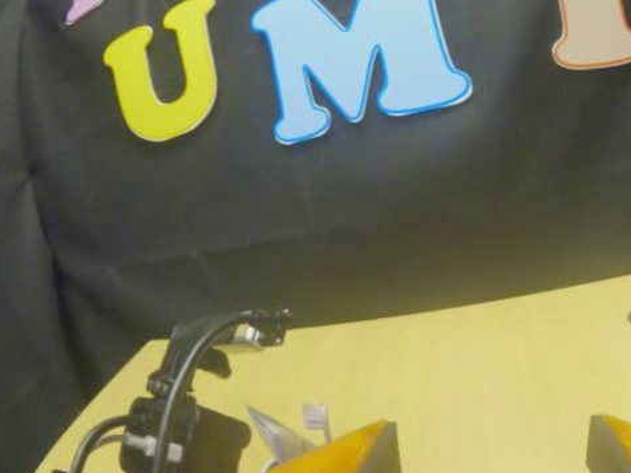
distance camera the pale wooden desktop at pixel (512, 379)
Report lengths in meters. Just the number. 0.451
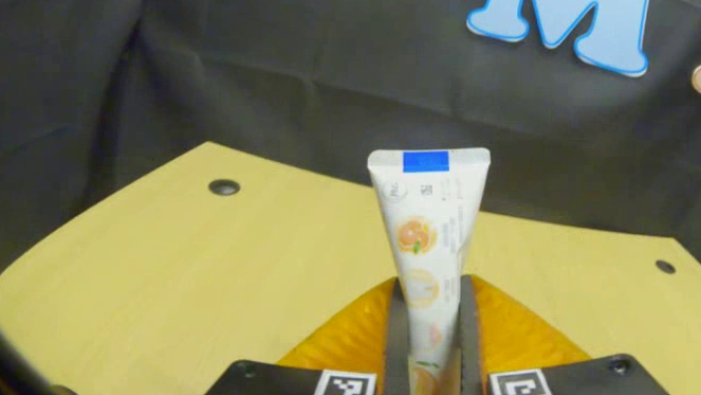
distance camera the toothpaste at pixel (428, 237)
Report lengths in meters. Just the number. 0.113
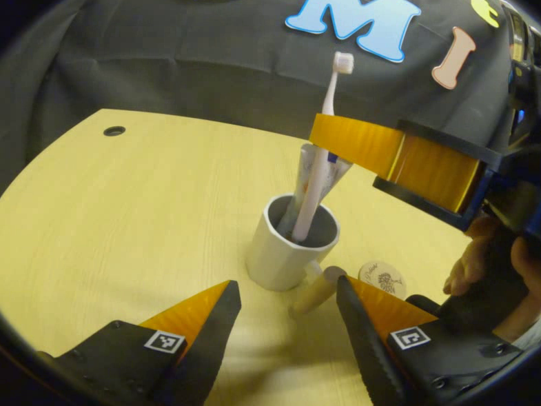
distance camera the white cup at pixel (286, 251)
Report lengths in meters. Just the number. 0.199
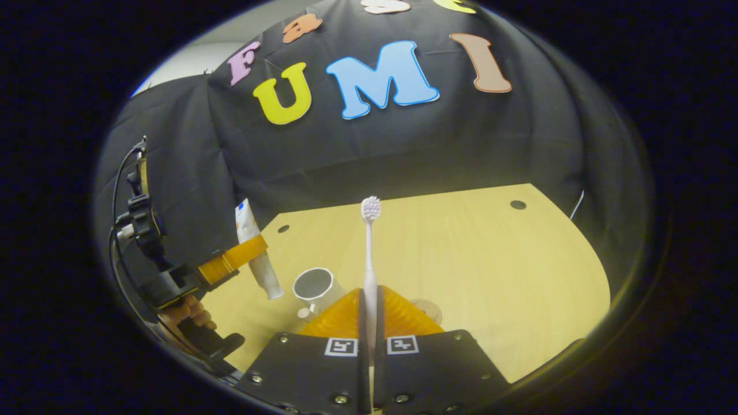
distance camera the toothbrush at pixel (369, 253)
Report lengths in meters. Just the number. 0.154
